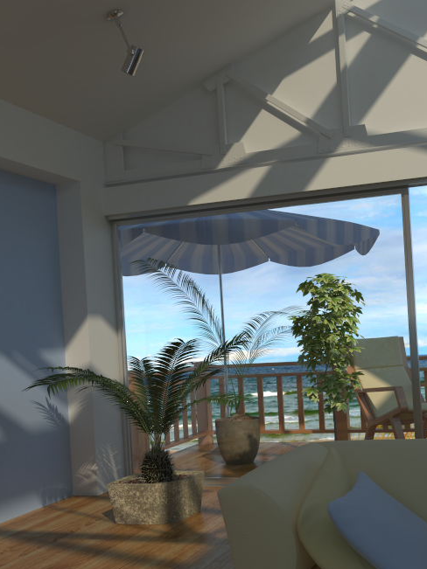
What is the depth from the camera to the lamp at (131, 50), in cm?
430.5
